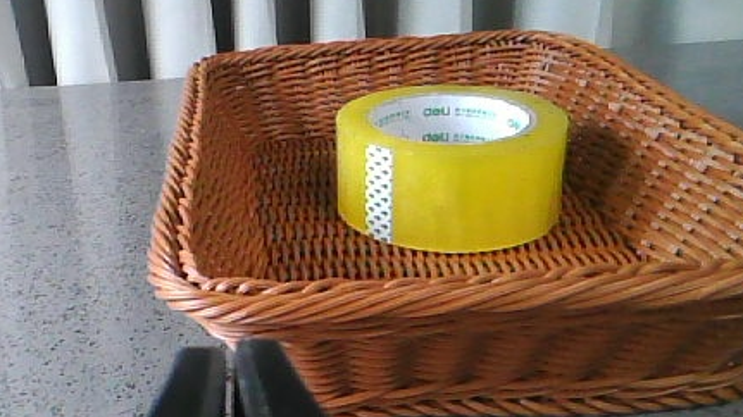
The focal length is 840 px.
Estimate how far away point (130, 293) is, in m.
0.412
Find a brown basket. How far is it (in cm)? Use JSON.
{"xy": [652, 302], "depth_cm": 26.4}
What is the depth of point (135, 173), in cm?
56.0
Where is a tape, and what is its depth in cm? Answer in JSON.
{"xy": [445, 168], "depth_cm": 38.3}
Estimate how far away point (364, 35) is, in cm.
77.8
